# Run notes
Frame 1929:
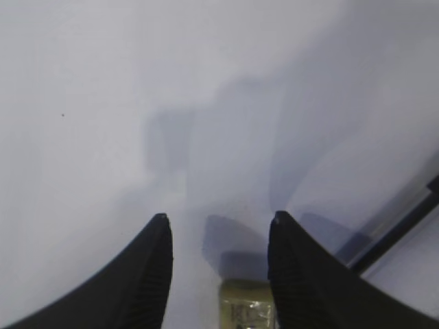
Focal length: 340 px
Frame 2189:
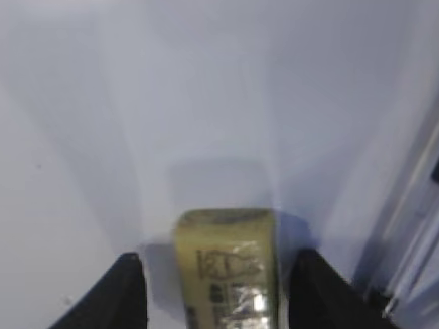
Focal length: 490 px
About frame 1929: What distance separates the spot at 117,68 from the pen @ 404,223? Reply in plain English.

~125 millimetres

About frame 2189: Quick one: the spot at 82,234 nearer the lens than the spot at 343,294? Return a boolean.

False

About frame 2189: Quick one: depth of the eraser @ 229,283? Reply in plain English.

The eraser @ 229,283 sits about 112 millimetres away.

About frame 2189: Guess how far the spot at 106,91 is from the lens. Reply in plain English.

109 millimetres or so.

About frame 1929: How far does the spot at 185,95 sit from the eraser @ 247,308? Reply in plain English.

Approximately 88 millimetres.

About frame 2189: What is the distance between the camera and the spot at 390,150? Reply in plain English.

It's about 104 millimetres away.

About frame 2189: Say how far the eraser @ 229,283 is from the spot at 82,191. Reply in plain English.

Roughly 42 millimetres in a straight line.

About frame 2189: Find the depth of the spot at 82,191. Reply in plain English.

The depth is 122 millimetres.

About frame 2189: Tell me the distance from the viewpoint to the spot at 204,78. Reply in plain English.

Somewhere near 104 millimetres.

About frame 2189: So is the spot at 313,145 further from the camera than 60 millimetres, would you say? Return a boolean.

True

